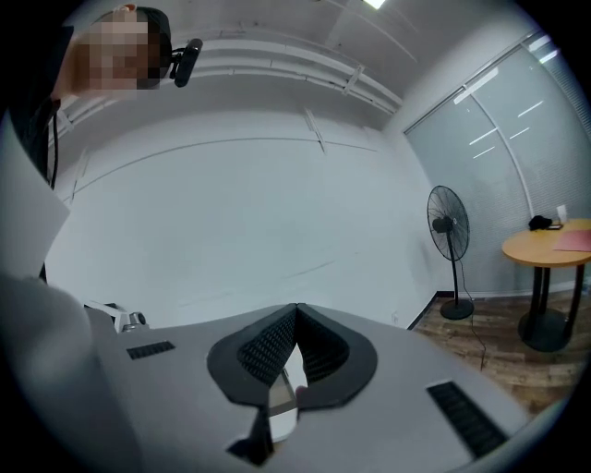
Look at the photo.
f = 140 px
[request] I'm wondering how far the spot at <220, 281> is from the spot at <355, 248>.
1: 366 mm
2: 1642 mm
3: 604 mm
4: 996 mm
[reply] 4
[request] I'm wondering how far the spot at <381, 302> is from the spot at <406, 319>.
1: 310 mm
2: 516 mm
[reply] 2
[request] I'm wondering how far the spot at <221, 147> is from the spot at <271, 219>.
1: 324 mm
2: 148 mm
3: 711 mm
[reply] 3
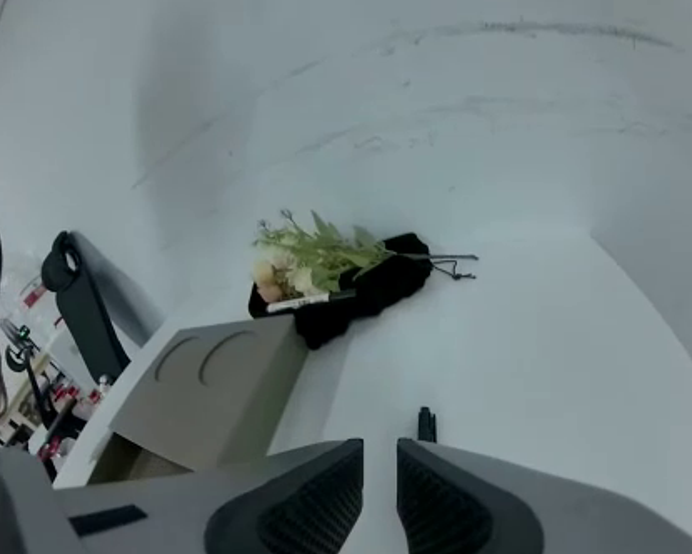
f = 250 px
[request] I'm wondering how far the spot at <327, 362> is from the spot at <432, 423>.
1: 80 mm
2: 138 mm
[reply] 2
[request] I'm wondering how far the spot at <517, 347> is from the spot at <340, 244>.
1: 130 mm
2: 278 mm
3: 596 mm
[reply] 2
[request] I'm wondering how far the spot at <569, 152> is from the spot at <542, 119>.
1: 19 mm
2: 61 mm
3: 34 mm
4: 11 mm
[reply] 2
